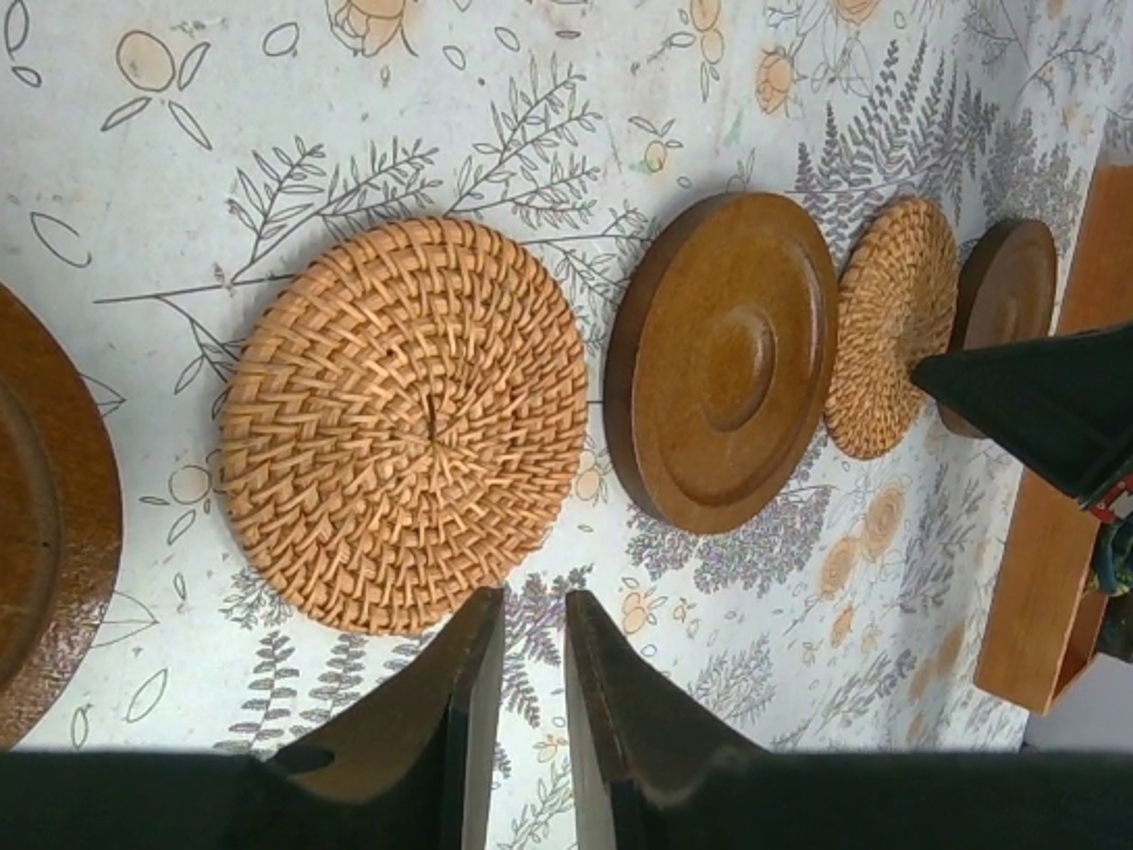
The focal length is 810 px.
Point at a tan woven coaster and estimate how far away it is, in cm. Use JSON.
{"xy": [404, 425], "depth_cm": 18.4}
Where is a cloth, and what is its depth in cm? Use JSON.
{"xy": [144, 156], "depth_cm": 13.9}
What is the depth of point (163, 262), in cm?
14.6
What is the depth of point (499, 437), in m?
0.202
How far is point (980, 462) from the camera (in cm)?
45.9
